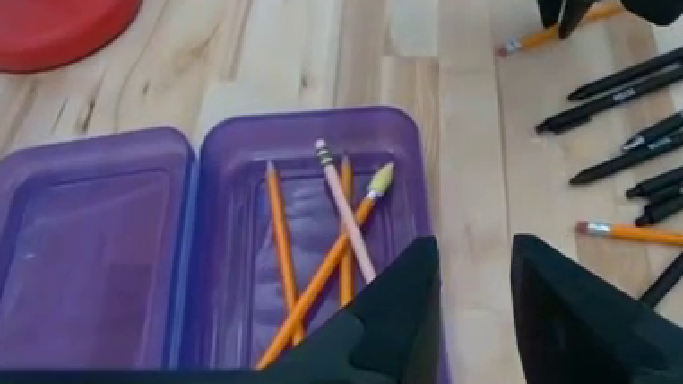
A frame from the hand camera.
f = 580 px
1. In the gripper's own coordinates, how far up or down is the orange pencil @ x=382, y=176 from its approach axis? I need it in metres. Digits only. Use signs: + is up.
-0.083
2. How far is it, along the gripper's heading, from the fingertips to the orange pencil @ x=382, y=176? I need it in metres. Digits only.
0.257
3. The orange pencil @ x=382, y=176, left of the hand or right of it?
left
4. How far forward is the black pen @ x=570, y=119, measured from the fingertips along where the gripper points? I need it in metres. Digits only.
0.311
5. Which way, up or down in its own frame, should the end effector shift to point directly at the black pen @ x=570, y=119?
down
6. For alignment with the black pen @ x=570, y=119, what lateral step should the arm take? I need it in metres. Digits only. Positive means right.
0.092
